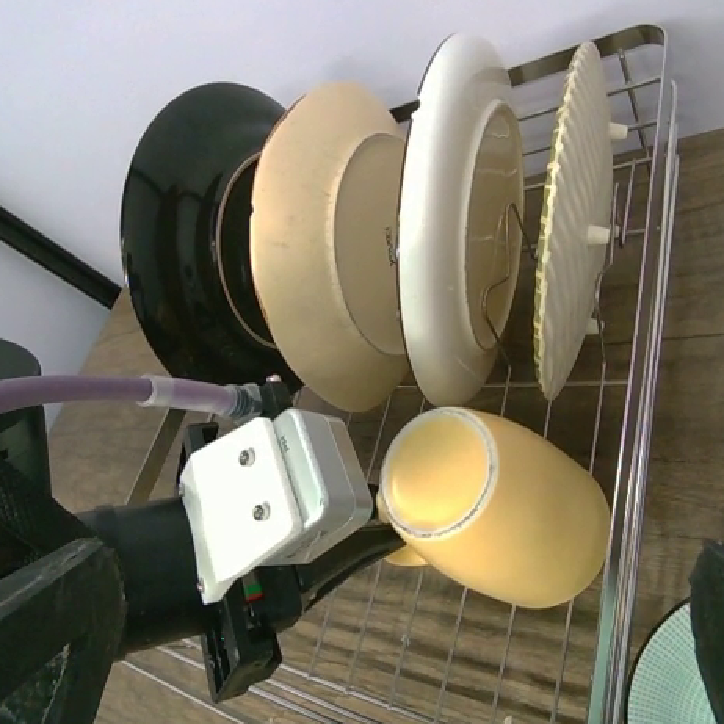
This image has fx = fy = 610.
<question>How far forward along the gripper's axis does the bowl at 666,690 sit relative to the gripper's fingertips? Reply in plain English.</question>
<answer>About 0.090 m.</answer>
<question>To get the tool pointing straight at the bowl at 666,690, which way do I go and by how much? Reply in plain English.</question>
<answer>Move the gripper 0.103 m to the right and 0.147 m down.</answer>
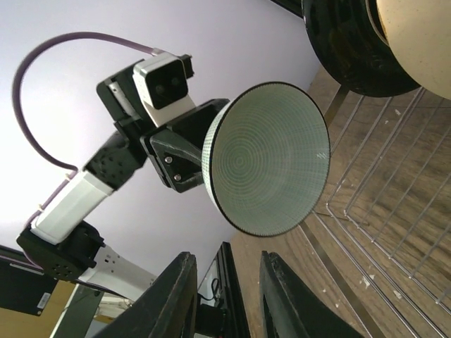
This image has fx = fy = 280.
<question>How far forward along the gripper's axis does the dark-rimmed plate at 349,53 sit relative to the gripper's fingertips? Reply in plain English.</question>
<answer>About 0.222 m.</answer>
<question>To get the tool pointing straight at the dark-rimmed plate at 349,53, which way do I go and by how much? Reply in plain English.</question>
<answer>Move the gripper 0.119 m to the right and 0.061 m up.</answer>
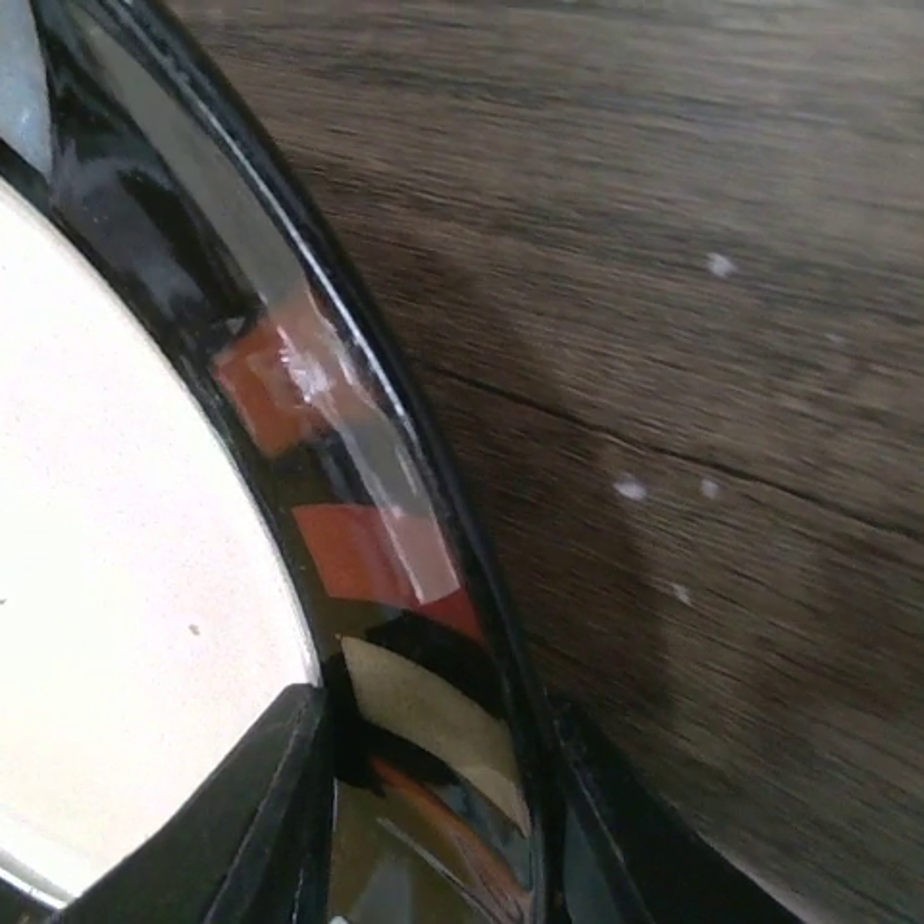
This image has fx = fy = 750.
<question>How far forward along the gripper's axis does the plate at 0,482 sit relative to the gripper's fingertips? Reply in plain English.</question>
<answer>About 0.037 m.</answer>
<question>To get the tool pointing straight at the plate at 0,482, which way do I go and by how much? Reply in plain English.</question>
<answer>Move the gripper 0.070 m to the left and 0.017 m up.</answer>
